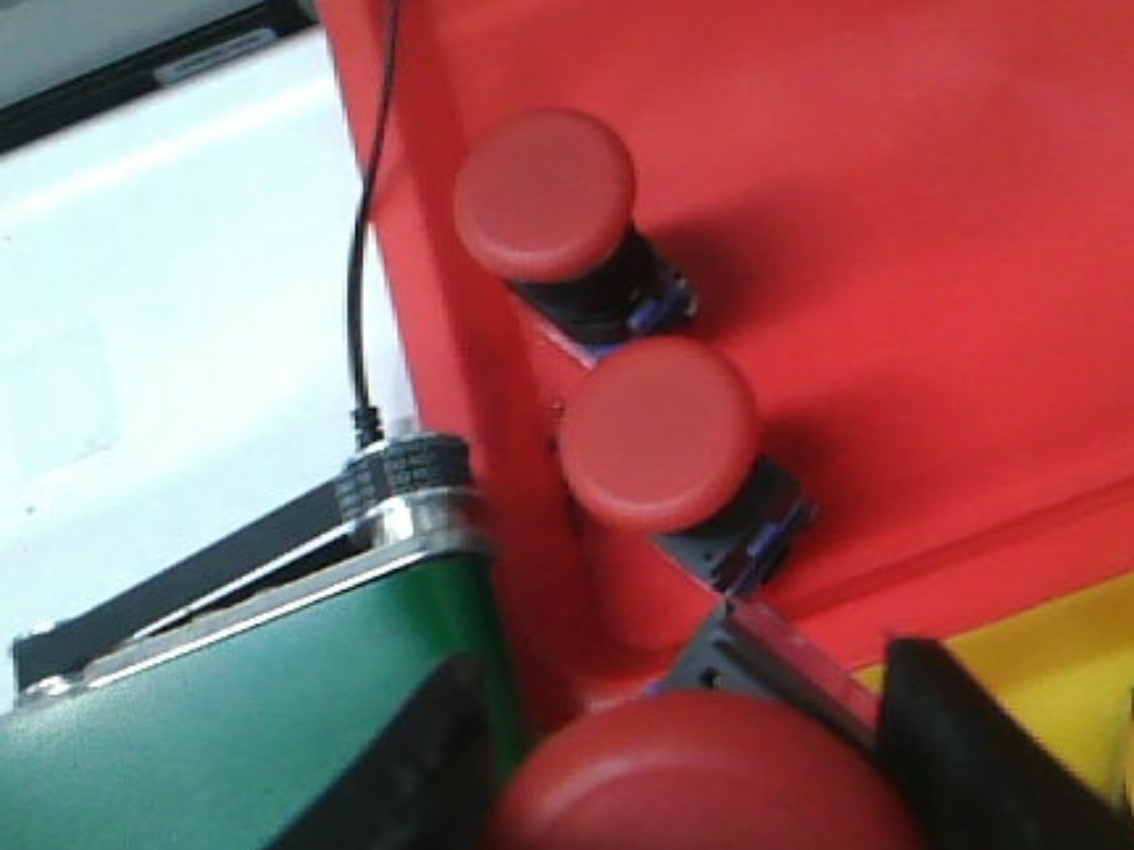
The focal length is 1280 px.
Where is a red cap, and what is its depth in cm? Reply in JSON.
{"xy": [545, 188], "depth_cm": 26.0}
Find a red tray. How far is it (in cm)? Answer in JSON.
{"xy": [1072, 130], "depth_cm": 32.2}
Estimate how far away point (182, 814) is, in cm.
24.2
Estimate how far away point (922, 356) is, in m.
0.308
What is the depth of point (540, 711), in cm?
26.0
